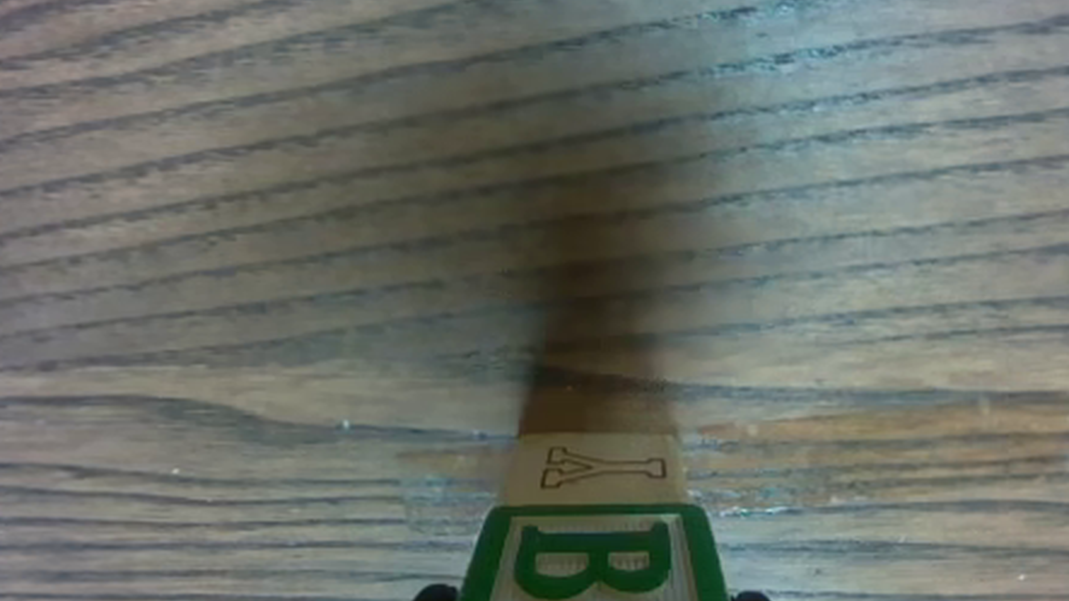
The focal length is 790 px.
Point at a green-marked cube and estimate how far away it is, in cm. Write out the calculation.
Pixel: (580, 566)
Endpoints: (468, 569), (717, 566)
Apparent span = sqrt((717 - 468)^2 + (569 - 566)^2) = 249 px
Physical span: about 2.9 cm
Depth = focal length * physical span / apparent span = 790 * 2.9 / 249 = 9.2 cm
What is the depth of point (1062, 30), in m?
0.126
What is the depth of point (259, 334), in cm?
14.0
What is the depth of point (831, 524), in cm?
14.8
